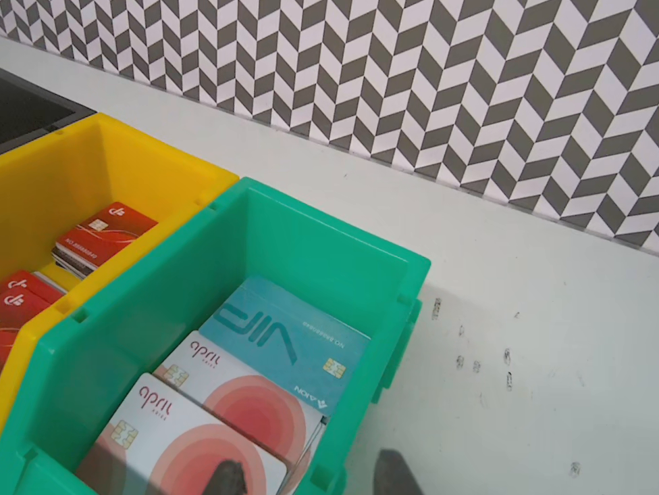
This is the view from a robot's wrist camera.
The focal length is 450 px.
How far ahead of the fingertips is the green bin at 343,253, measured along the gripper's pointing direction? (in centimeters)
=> About 16.7 cm.
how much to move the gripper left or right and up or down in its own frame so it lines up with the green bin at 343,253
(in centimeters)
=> Right by 4.1 cm and down by 4.4 cm.
